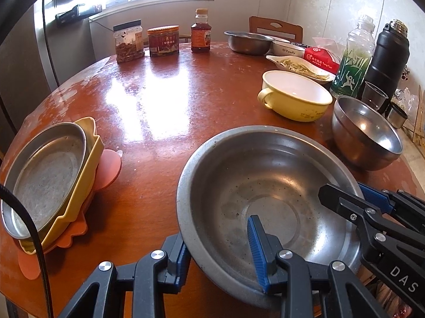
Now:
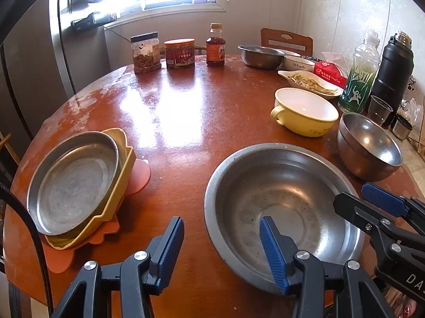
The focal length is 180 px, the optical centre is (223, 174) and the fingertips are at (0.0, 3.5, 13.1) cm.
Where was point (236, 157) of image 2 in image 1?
[217, 141]
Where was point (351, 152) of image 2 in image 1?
[348, 138]
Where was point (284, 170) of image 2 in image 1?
[273, 156]
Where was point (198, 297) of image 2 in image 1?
[179, 306]
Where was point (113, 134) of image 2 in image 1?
[84, 124]
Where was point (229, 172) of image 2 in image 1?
[209, 157]
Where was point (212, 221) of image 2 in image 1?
[185, 217]
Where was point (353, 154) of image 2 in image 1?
[351, 139]
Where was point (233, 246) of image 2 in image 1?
[214, 246]
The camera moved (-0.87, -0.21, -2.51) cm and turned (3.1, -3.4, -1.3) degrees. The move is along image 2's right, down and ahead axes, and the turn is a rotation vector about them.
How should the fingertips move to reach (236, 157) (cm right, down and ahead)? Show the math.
Match in image 1: (217, 141)
Lens distortion: small
Without the rotation = (217, 141) rotated by (-3.1, 3.4, 1.3) degrees = (228, 151)
Parallax in x = 228 − 236 = -8 px, too small to triangulate
Estimated depth ≈ 16.6 cm
Right of the camera = (x − centre x) × depth ÷ focal length = (236 − 223) × 16.6 ÷ 180 = 1.2 cm
Down from the camera = (y − centre y) × depth ÷ focal length = (157 − 174) × 16.6 ÷ 180 = -1.6 cm
Offset = (right, down, depth) − fingertips = (1.2, -1.6, 16.6) − (0.0, 3.5, 13.1) = (1.2, -5.1, 3.5) cm
Between the fingers? no
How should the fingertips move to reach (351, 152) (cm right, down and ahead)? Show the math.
Match in image 1: (348, 138)
Lens distortion: too large to triangulate
Estimated depth ≈ 18.3 cm
Right of the camera ≈ 16.2 cm
Down from the camera ≈ -2.7 cm
Offset = (right, down, depth) − fingertips = (16.2, -2.7, 18.3) − (0.0, 3.5, 13.1) = (16.2, -6.2, 5.2) cm
Between the fingers? no
